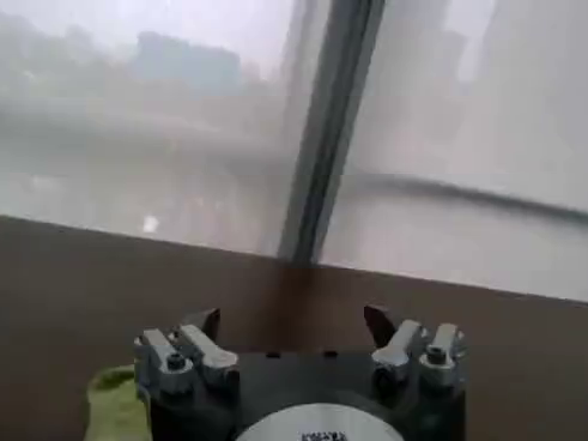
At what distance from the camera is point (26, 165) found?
709 millimetres

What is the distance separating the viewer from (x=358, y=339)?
1.586 feet

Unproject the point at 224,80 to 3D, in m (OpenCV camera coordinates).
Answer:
(-0.130, -0.259, 0.727)

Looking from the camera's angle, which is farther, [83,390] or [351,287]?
[351,287]

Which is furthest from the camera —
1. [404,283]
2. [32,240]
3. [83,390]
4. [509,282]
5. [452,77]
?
[509,282]

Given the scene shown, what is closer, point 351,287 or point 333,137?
point 351,287

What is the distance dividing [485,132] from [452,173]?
104mm

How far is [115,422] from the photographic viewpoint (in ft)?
0.985

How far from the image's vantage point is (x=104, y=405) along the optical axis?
312mm

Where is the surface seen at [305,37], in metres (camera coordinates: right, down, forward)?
(0.021, -0.336, 0.728)

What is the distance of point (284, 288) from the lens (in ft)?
1.866

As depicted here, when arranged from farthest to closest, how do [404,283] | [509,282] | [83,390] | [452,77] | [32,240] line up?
1. [509,282]
2. [452,77]
3. [404,283]
4. [32,240]
5. [83,390]

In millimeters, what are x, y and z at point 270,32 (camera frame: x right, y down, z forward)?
(-44, -340, 713)

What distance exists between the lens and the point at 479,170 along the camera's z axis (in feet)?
2.861

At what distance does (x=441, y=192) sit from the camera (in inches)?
34.70

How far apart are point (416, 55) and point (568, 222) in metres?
0.540

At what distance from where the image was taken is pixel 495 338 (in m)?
0.555

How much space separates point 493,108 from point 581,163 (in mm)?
253

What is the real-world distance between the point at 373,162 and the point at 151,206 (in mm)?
466

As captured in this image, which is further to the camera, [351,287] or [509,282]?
[509,282]

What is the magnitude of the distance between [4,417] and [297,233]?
63.8cm

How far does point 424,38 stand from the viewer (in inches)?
30.04

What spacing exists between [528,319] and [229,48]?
677 millimetres
